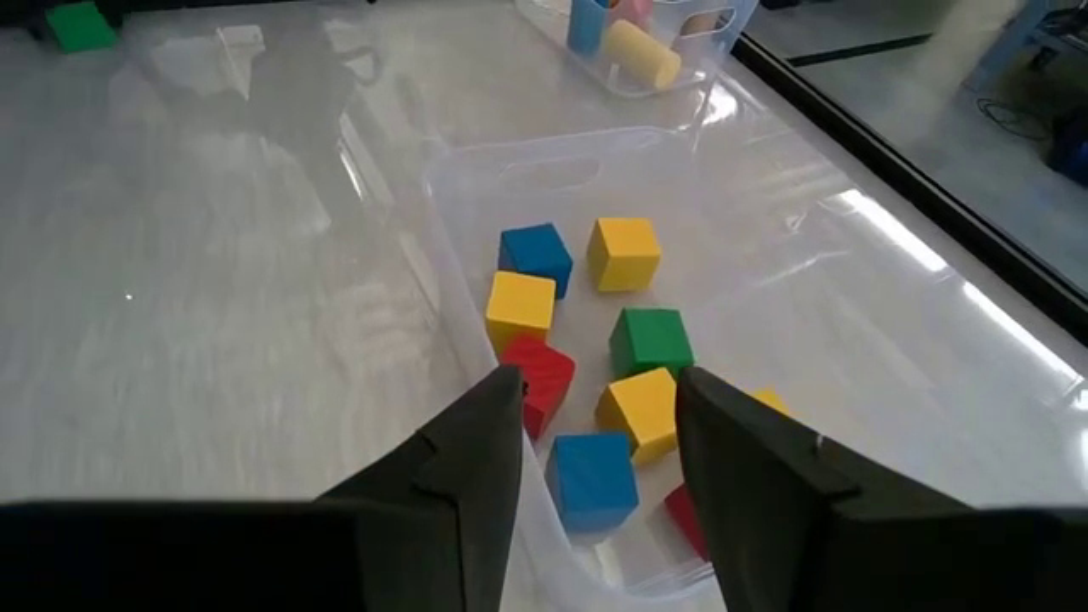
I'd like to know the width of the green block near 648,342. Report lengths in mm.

37 mm

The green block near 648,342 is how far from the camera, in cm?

25.6 cm

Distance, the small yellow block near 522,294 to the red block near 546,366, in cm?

4.1 cm

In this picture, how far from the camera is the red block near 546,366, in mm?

239 mm

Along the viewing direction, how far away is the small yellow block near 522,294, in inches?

10.3 in

